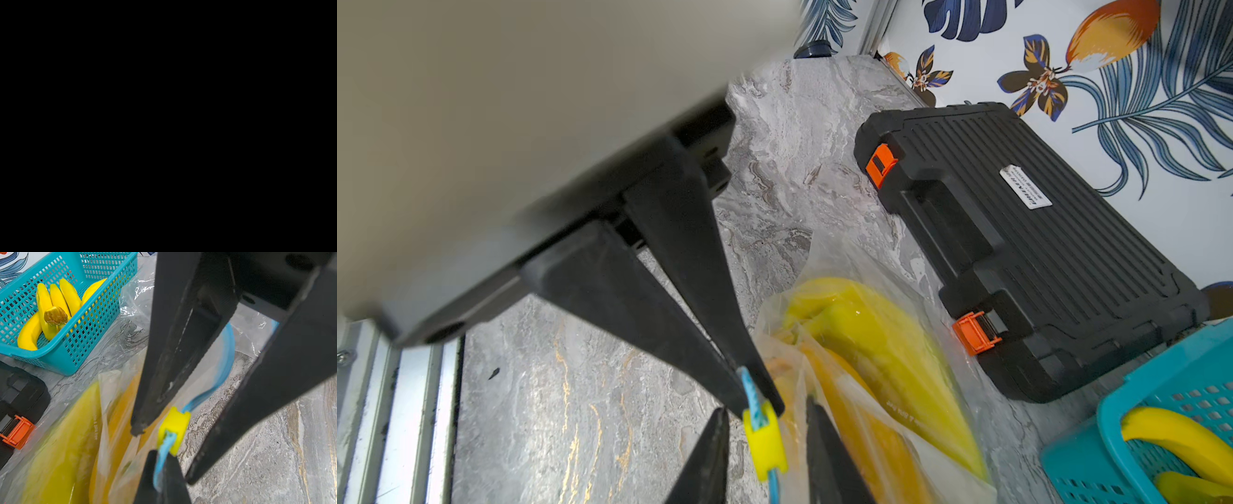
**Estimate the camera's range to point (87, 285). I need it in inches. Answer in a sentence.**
The camera sees point (87, 285) at a depth of 23.2 inches.

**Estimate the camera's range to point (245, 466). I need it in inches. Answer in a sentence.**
The camera sees point (245, 466) at a depth of 11.1 inches.

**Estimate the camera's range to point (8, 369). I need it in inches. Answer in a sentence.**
The camera sees point (8, 369) at a depth of 13.2 inches.

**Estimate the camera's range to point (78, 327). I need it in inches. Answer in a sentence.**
The camera sees point (78, 327) at a depth of 14.3 inches.

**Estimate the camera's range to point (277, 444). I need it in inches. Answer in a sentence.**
The camera sees point (277, 444) at a depth of 11.4 inches.

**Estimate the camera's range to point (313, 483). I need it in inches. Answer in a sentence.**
The camera sees point (313, 483) at a depth of 10.3 inches.

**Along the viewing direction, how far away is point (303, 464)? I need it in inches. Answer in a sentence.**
In this image, the depth of point (303, 464) is roughly 10.8 inches.

